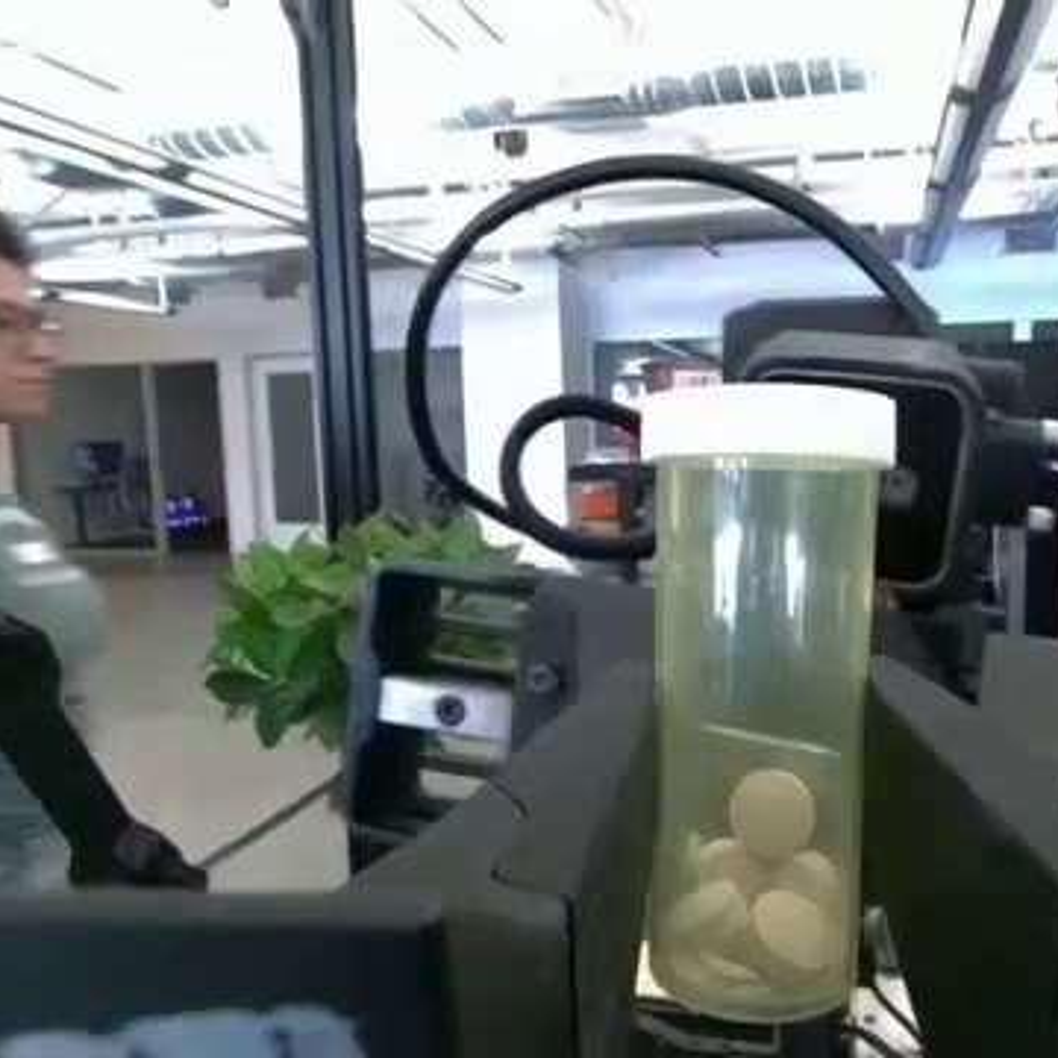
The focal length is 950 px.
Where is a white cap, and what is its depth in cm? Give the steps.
Position in the image: (753, 415)
Edge pixels: (641, 419), (894, 426)
Apparent size = sqrt((894 - 641)^2 + (426 - 419)^2) = 253 px
Real size: about 2.6 cm
Depth = focal length * real size / apparent size = 950 * 2.6 / 253 = 9.8 cm
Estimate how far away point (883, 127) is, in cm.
395.6
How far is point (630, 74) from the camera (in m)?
3.751
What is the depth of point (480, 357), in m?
5.098
